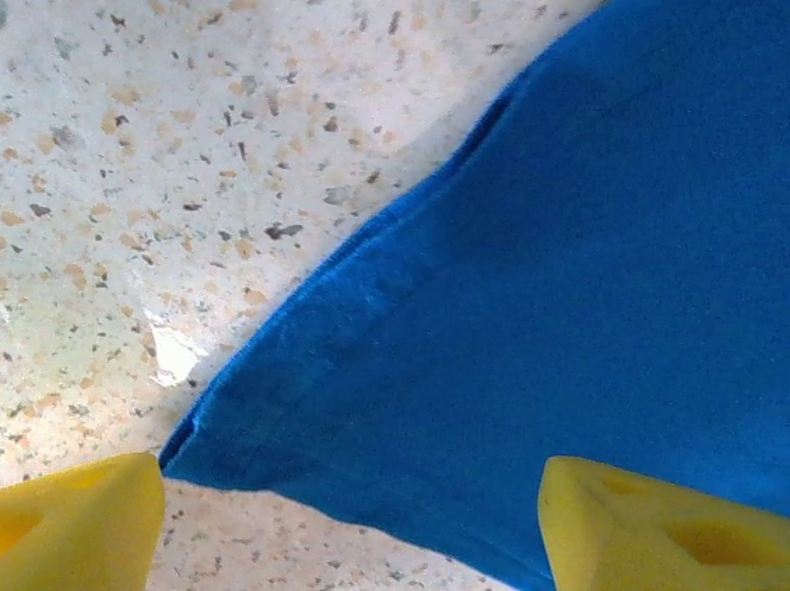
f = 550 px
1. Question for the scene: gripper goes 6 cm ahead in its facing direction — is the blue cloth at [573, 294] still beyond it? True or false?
false
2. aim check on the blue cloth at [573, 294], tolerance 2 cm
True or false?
false
